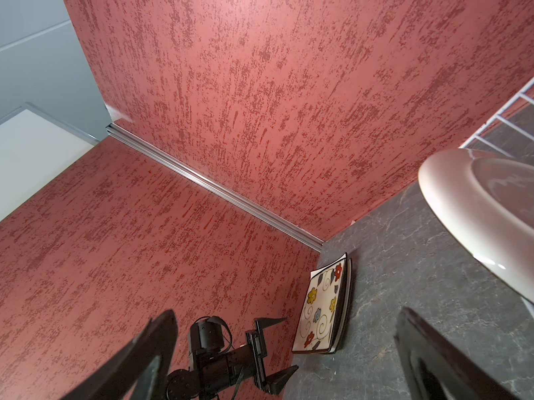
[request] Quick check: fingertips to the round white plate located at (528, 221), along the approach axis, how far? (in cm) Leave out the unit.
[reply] 6.9
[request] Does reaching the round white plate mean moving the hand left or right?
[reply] right
